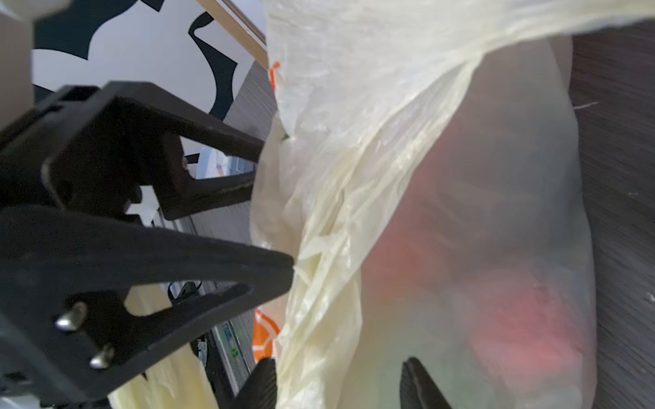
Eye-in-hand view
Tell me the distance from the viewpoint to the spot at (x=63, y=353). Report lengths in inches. 3.8
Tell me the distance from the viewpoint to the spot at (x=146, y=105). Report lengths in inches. 5.5
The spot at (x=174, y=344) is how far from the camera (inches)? 4.6
